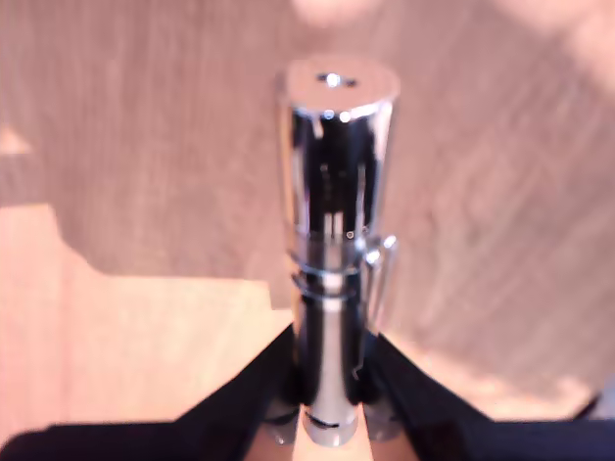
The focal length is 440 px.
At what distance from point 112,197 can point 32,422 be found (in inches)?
5.65

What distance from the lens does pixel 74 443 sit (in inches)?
2.19

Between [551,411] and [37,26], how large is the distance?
265 mm

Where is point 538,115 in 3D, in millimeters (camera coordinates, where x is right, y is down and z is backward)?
(68, -34, -130)

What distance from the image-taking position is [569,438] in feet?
0.173

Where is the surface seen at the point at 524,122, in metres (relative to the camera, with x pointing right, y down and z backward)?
(0.064, -0.032, -0.132)

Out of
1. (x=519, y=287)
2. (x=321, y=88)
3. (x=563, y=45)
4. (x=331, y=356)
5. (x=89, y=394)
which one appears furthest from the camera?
(x=89, y=394)

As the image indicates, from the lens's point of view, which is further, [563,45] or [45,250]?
[45,250]

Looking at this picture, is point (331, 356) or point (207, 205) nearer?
point (331, 356)

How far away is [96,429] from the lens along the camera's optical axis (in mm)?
58

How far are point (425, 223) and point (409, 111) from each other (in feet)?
0.136

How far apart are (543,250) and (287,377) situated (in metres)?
0.112

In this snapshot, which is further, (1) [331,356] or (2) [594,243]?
(2) [594,243]

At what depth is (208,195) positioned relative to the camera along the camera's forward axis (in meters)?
0.144

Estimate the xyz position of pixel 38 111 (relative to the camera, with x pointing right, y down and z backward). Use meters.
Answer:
(-0.075, -0.033, -0.126)

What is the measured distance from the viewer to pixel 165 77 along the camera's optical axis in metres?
0.122

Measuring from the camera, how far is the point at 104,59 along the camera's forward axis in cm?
11.9

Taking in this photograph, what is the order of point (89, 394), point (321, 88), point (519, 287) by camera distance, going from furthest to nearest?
1. point (89, 394)
2. point (519, 287)
3. point (321, 88)

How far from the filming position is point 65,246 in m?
0.154

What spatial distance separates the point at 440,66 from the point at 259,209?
0.070 m

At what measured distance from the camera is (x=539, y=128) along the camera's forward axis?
0.435 feet

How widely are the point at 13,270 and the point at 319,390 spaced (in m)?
0.124

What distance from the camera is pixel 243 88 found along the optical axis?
124 mm
